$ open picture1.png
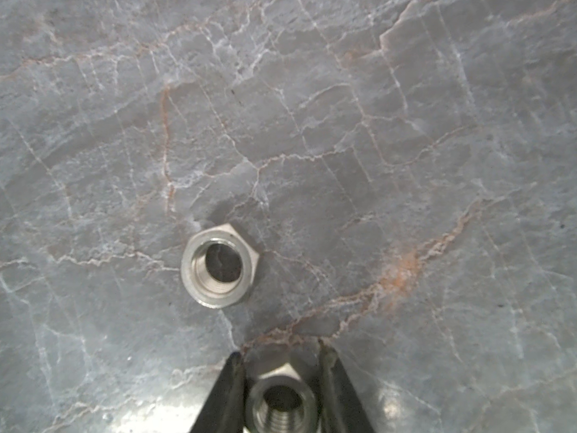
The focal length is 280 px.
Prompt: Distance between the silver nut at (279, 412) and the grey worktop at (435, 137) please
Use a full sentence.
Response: Measured in 3D, the distance from the silver nut at (279, 412) to the grey worktop at (435, 137) is 10.1 cm.

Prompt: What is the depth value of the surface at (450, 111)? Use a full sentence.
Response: The depth of the surface at (450, 111) is 9.6 cm.

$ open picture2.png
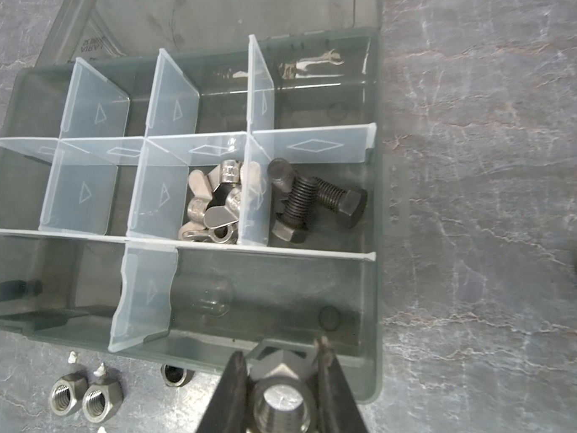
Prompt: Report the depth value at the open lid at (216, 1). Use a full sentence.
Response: The range from the camera to the open lid at (216, 1) is 26.0 cm.

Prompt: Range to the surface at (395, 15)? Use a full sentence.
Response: From the lens, the surface at (395, 15) is about 22.2 cm away.

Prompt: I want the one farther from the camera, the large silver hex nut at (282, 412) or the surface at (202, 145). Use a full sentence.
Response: Looking at the large silver hex nut at (282, 412) and the surface at (202, 145), the one further back is the surface at (202, 145).

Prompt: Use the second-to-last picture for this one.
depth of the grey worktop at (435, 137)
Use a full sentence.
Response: Relative to the camera, the grey worktop at (435, 137) sits at a depth of 9.7 cm.

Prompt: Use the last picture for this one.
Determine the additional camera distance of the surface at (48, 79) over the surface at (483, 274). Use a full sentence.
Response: The range offset of the surface at (48, 79) beyond the surface at (483, 274) is 6.0 cm.

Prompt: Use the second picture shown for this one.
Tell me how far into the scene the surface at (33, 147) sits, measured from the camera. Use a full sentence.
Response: The scene depth at the surface at (33, 147) is 22.3 cm.

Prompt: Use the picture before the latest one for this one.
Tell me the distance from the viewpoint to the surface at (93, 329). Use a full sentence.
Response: The distance between the lens and the surface at (93, 329) is 10.3 cm.

